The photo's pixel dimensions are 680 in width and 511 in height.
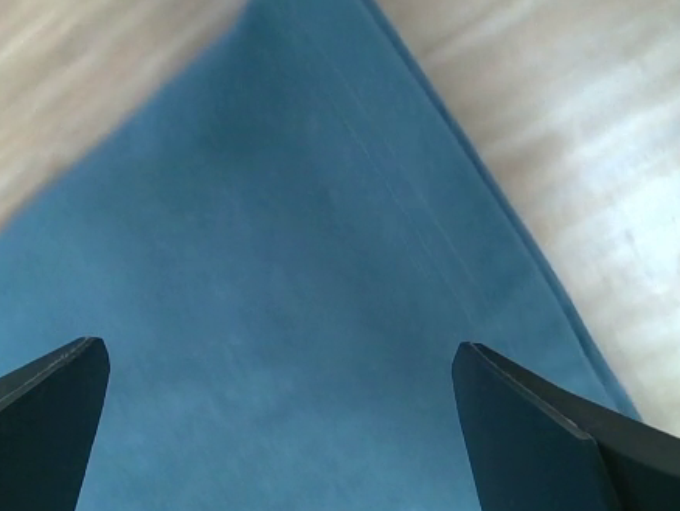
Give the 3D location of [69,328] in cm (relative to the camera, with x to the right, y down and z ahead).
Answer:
(-8.9, 2.4, 19.1)

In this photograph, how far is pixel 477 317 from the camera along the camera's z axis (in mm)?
169

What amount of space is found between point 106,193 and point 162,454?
0.09 meters

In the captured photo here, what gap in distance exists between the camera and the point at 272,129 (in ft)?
0.54

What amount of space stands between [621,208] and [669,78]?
31 millimetres

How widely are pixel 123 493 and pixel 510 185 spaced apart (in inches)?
6.47

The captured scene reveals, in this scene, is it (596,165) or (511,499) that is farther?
(596,165)

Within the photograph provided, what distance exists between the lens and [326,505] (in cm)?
19.3

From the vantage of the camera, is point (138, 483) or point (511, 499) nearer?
point (511, 499)

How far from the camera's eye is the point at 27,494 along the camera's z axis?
0.327 feet

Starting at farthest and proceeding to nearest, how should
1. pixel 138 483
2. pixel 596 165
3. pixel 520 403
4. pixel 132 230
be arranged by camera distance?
pixel 138 483
pixel 132 230
pixel 596 165
pixel 520 403

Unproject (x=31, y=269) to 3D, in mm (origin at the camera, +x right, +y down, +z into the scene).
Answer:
(-99, 4, 187)

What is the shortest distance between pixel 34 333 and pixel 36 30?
9.5 cm

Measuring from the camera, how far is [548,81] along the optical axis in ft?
0.49

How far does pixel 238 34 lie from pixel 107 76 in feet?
0.13

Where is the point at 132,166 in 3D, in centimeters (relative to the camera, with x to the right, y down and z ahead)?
(-6.0, -2.6, 17.3)

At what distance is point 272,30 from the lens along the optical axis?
156mm

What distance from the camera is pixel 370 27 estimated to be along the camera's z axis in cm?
15.3

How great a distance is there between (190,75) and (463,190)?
7.9cm

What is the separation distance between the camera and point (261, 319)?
17.9 centimetres

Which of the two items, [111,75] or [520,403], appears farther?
[111,75]

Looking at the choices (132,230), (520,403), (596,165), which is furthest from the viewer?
(132,230)

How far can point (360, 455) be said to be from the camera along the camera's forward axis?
186 mm
